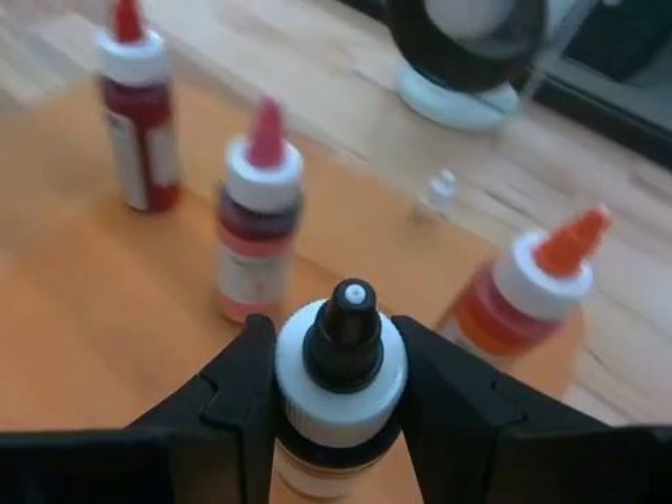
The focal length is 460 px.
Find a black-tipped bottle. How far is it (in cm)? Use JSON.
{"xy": [340, 367], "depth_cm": 8.0}
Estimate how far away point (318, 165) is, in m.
0.316
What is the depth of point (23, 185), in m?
0.273
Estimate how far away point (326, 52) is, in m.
0.412
